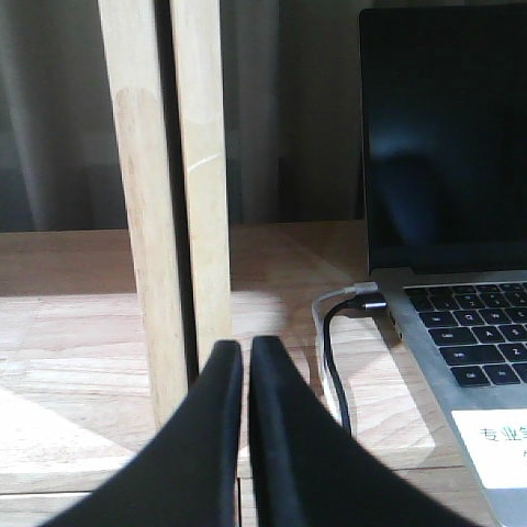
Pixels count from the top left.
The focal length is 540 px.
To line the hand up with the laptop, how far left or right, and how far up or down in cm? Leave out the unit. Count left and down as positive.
(-20.0, -1.7)

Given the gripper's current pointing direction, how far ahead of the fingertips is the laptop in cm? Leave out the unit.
35.2

